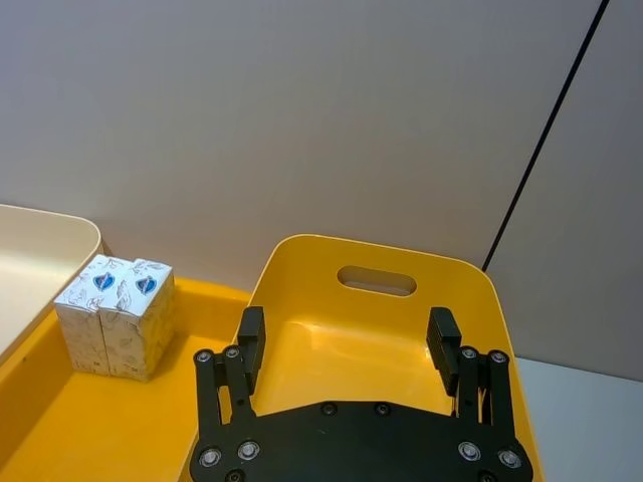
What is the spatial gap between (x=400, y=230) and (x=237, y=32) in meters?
0.210

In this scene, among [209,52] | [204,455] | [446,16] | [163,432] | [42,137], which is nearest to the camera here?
[204,455]

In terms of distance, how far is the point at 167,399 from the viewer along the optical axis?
36.0 cm

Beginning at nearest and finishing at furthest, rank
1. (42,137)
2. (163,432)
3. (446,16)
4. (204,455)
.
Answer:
(204,455)
(446,16)
(163,432)
(42,137)

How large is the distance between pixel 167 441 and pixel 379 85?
336 millimetres

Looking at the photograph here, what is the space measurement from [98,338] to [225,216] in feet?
0.506

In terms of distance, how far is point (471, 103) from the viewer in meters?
0.285

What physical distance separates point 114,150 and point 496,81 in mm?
333

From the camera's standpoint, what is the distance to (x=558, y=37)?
9.88 inches

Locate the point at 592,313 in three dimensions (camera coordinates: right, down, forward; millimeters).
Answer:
(263, 71, 382)

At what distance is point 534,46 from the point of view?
0.841 feet

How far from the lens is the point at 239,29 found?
0.283m

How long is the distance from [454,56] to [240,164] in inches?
7.61

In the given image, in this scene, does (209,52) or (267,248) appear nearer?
(209,52)

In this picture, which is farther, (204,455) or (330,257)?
(330,257)

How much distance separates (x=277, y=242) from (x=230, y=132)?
0.120m

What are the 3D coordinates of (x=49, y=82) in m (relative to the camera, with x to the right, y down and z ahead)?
(-0.236, -0.137, 0.337)

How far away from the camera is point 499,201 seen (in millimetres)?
329

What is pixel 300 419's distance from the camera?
4.55 inches

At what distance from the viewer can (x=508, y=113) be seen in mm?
285

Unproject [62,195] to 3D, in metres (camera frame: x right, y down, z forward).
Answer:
(-0.277, -0.049, 0.416)

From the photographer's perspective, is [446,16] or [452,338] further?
[446,16]

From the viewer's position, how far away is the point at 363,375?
400mm
